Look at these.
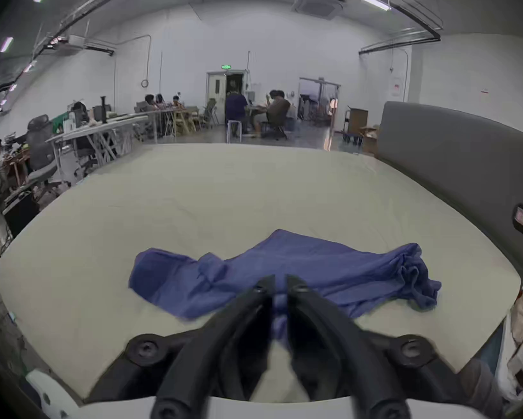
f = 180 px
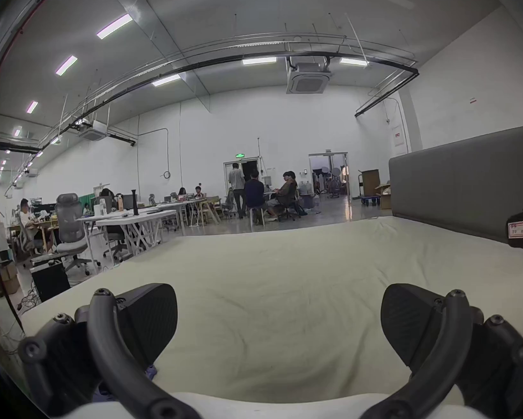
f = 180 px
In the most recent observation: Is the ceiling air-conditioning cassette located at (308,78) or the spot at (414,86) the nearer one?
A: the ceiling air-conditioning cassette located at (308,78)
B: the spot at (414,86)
A

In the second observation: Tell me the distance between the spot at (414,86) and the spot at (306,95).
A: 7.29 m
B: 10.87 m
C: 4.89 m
C

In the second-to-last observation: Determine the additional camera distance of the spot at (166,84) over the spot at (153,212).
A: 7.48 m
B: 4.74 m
B

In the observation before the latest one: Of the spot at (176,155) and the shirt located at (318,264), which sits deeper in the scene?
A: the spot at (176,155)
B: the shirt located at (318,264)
A

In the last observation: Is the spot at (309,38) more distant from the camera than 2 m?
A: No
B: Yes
B

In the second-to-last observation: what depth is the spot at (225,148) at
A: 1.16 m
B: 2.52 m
A

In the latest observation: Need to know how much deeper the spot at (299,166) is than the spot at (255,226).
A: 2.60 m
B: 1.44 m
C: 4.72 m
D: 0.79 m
A

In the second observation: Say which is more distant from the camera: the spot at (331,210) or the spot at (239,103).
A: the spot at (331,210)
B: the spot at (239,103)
B

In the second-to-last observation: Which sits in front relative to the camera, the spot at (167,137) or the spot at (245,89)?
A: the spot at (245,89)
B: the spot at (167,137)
B

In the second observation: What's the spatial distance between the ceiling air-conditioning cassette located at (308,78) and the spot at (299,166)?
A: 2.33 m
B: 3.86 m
B

